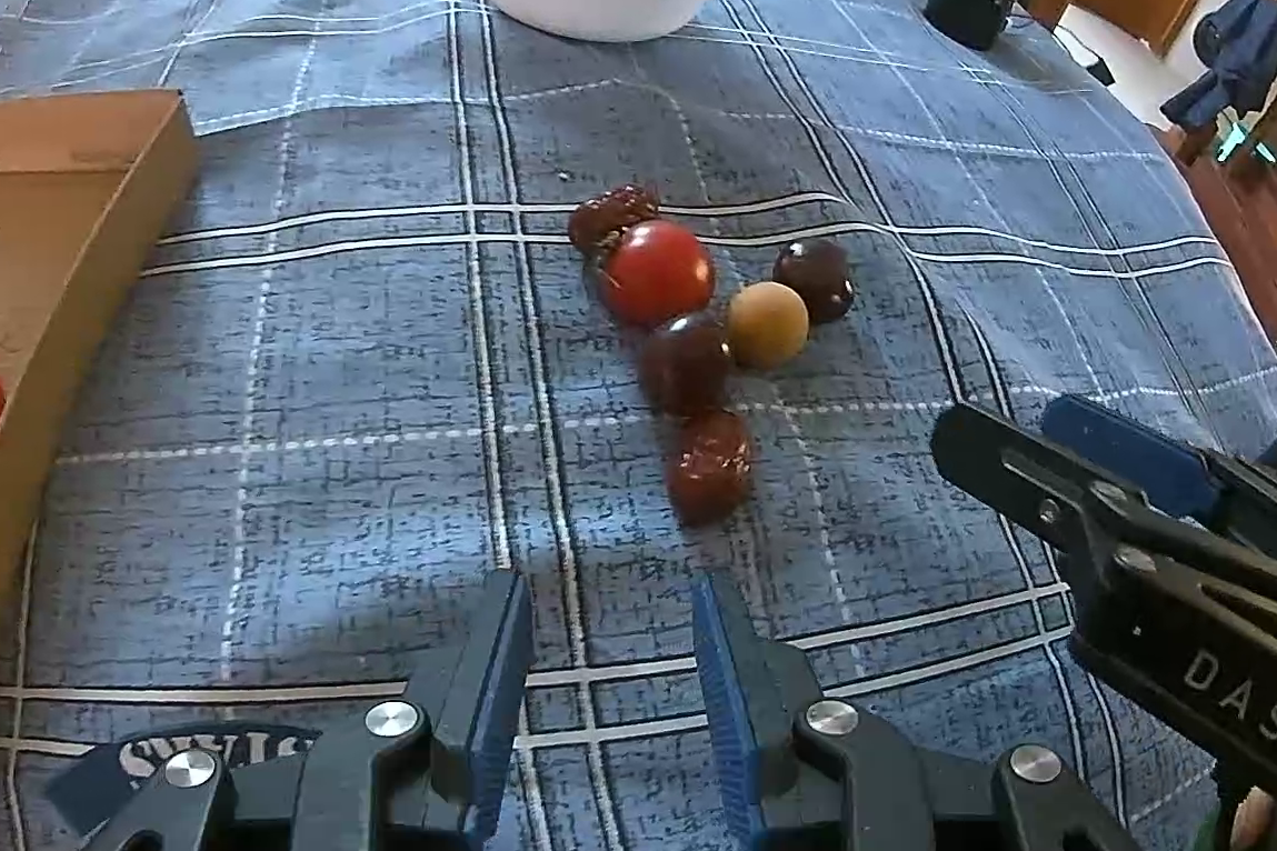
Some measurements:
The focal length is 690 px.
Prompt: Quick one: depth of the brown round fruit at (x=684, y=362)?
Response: 18.1 cm.

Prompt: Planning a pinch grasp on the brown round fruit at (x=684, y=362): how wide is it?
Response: 2.5 cm.

